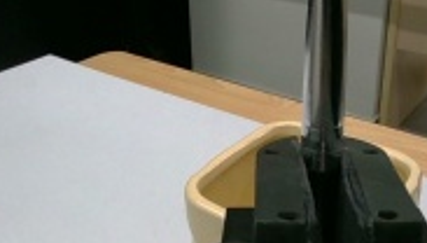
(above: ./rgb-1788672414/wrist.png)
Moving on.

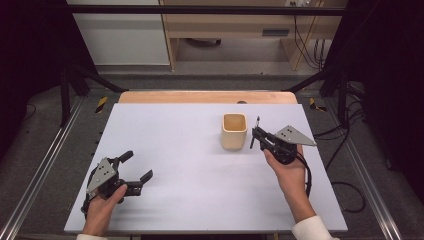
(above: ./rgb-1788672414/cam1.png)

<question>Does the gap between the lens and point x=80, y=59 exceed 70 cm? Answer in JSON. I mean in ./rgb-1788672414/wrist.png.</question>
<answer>{"answer": true}</answer>
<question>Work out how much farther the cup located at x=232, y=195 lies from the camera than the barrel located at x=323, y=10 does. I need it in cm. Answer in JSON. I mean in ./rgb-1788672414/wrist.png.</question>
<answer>{"answer_cm": 14.2}</answer>
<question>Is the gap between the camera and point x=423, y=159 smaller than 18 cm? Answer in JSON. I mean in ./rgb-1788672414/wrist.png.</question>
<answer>{"answer": false}</answer>
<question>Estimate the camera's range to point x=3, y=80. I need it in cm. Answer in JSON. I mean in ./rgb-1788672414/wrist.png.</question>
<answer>{"answer_cm": 61.0}</answer>
